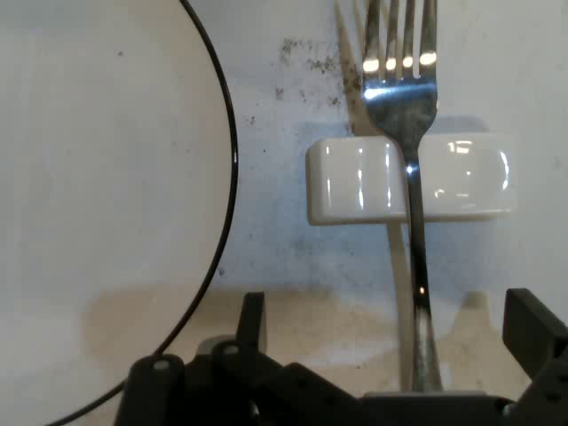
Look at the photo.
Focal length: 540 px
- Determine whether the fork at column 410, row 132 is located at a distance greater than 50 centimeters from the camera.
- Nope
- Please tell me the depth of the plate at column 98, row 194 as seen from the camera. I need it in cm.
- 19.9 centimeters
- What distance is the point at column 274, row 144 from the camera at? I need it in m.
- 0.206 meters
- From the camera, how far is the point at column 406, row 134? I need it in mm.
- 196 millimeters
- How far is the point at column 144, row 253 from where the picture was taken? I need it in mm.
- 199 millimeters
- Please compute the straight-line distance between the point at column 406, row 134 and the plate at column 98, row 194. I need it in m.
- 0.115 meters
